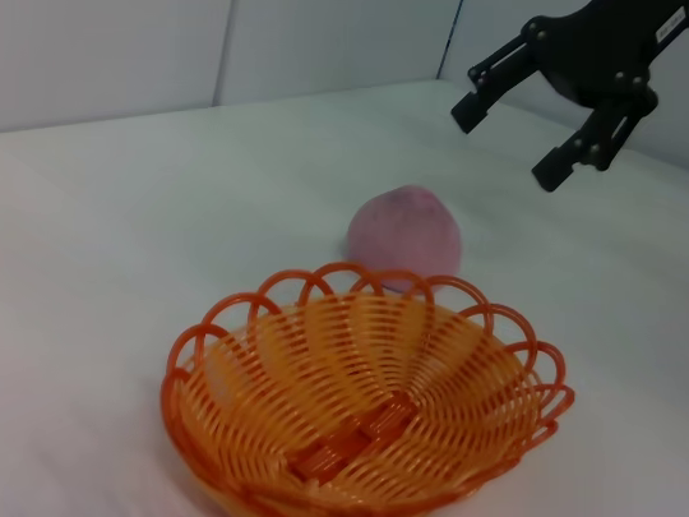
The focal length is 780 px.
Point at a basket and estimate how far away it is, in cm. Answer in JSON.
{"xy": [363, 401], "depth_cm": 32.1}
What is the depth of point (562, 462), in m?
0.326
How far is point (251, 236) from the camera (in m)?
0.448
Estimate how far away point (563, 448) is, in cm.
33.4
